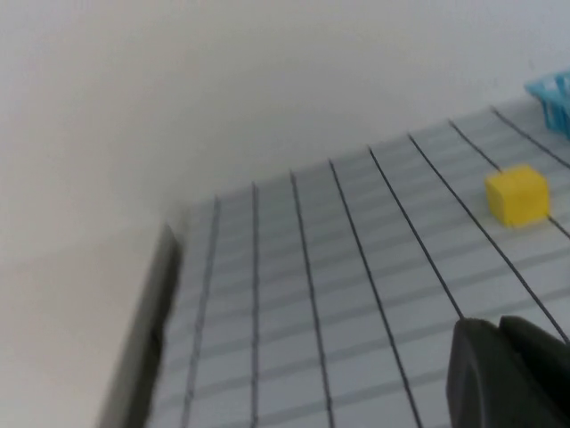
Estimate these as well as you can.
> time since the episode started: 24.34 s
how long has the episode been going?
it's been going for 24.34 seconds.
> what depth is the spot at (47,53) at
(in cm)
61.7 centimetres
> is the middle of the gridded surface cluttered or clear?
mostly clear
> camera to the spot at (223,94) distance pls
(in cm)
65.4 centimetres
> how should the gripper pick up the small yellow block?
line the jaws up with two opposite sides of the block and close them gently.
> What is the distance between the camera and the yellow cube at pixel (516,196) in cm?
44.4 centimetres
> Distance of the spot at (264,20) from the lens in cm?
61.0 centimetres
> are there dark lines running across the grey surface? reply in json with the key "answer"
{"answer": "yes"}
